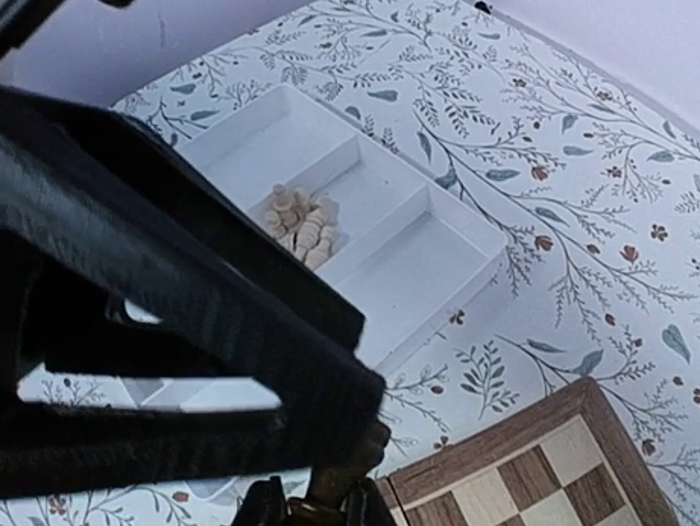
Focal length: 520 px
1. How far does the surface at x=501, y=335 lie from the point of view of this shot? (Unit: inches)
14
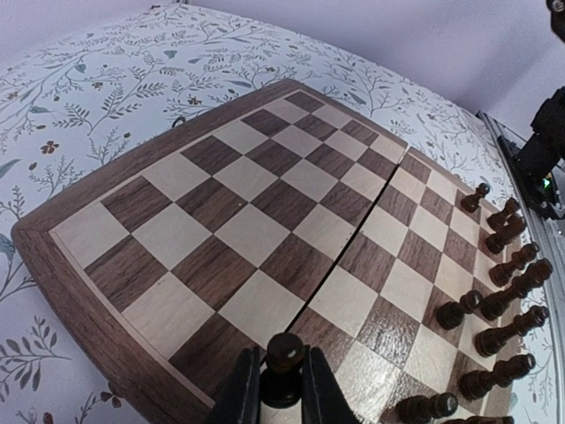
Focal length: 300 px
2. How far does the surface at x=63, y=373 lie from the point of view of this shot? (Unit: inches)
4
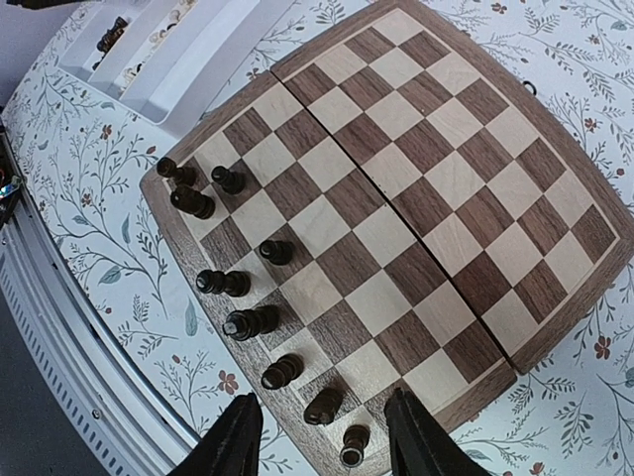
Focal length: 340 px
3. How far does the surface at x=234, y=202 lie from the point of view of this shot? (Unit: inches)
9
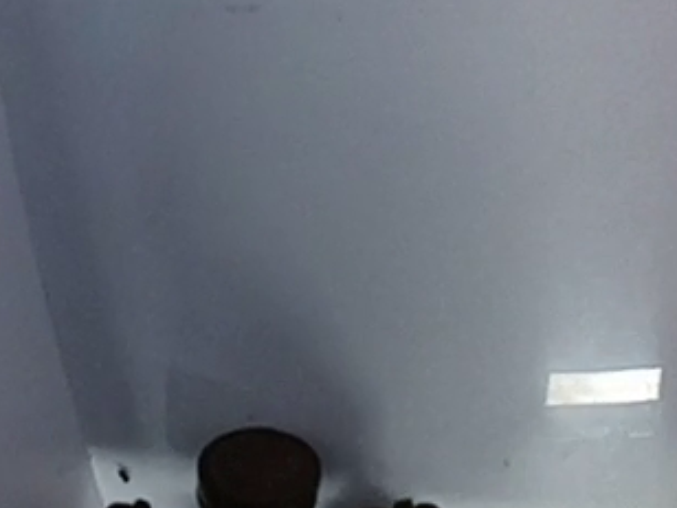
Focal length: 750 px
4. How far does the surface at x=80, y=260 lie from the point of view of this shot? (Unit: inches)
4
